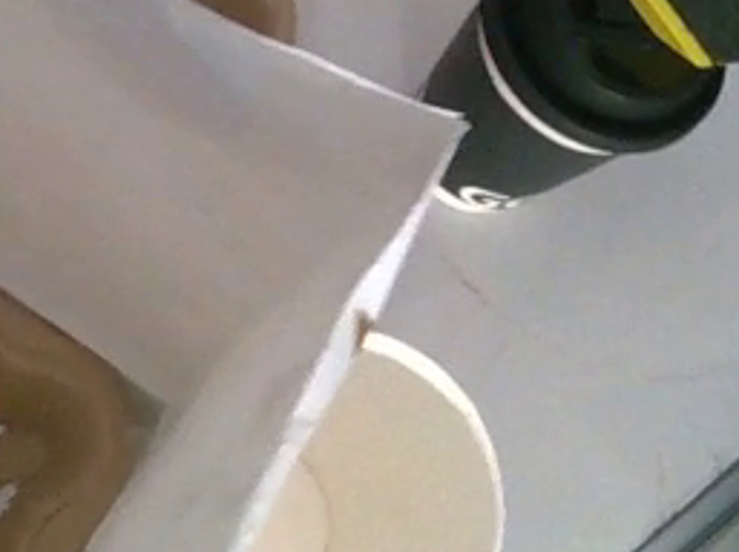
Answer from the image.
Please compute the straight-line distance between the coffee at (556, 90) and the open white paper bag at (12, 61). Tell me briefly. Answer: Estimated: 205 millimeters.
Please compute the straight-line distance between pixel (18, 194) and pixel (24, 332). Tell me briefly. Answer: Estimated: 81 millimeters.
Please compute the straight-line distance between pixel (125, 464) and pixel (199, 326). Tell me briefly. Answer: Estimated: 83 millimeters.
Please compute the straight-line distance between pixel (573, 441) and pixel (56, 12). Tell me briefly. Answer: Estimated: 327 millimeters.
